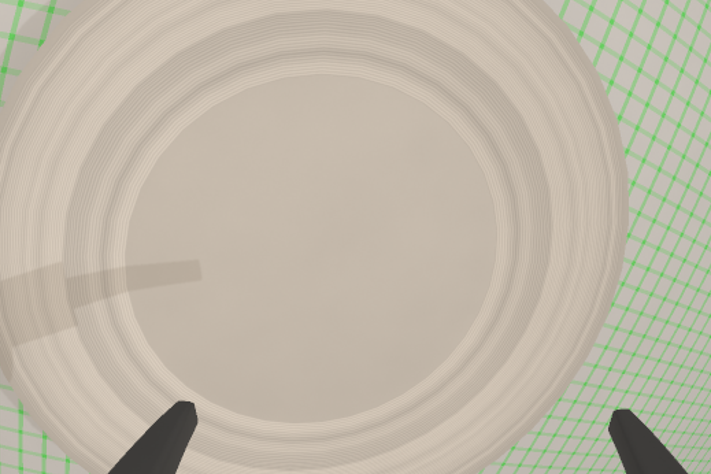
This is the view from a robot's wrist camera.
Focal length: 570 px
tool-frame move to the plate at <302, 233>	Left: 1.5 inches; up: 0.4 inches; forward: 3.6 inches.
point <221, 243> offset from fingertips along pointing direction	3.2 inches.
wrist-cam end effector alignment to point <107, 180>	Left: 4.0 inches; up: 1.6 inches.
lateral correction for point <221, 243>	Left.
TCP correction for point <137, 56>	Left: 3.3 inches; up: 3.2 inches.
